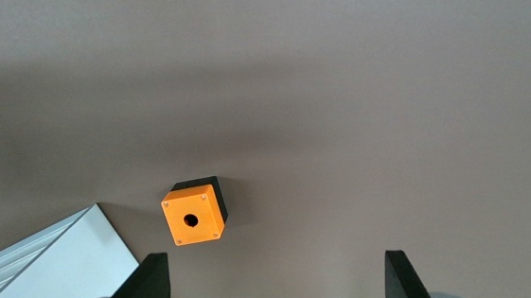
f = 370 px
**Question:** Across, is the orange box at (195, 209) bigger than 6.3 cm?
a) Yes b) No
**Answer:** a

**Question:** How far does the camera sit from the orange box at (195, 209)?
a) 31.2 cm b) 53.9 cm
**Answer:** b

